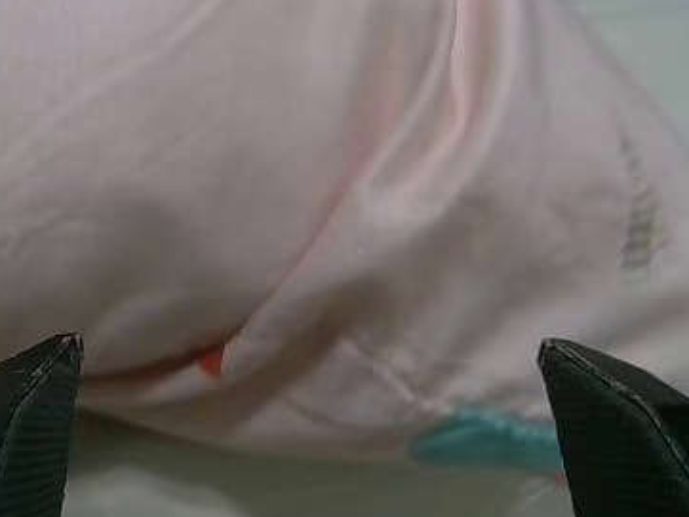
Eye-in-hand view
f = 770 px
- Which is farther out, point (59, 483) or point (354, 390)?
A: point (59, 483) B: point (354, 390)
- B: point (354, 390)
- How long would a straight line from point (2, 299) to point (242, 37) be?
A: 1.9 cm B: 3.2 cm C: 8.9 cm D: 5.3 cm
- D: 5.3 cm
- Could you check if point (248, 481) is closer to the camera than 8.5 cm?
A: No B: Yes
- A: No
